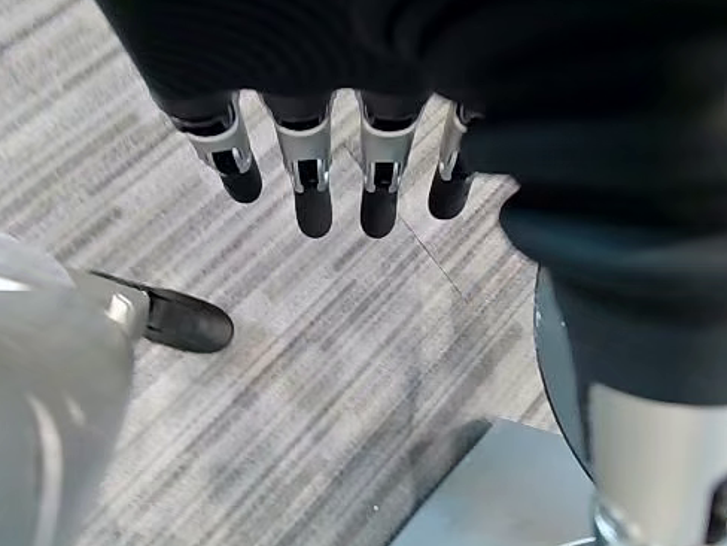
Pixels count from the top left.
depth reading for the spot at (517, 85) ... 5.6 centimetres.
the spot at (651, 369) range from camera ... 6.6 centimetres.
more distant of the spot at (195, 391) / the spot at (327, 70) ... The spot at (195, 391).
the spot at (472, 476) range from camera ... 60.5 centimetres.
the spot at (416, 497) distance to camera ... 64.3 centimetres.
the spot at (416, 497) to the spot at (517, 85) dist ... 68.1 centimetres.
